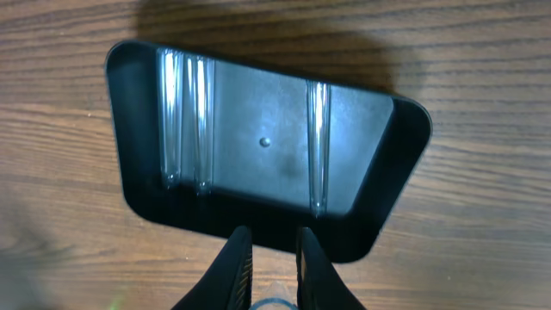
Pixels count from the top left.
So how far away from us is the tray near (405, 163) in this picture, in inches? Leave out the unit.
6.7
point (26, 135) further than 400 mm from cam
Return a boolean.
false
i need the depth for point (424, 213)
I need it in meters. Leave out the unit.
0.229
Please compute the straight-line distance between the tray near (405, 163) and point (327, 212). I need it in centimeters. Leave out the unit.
8.3
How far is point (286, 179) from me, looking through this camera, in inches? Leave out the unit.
8.8
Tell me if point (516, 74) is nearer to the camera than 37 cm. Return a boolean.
true
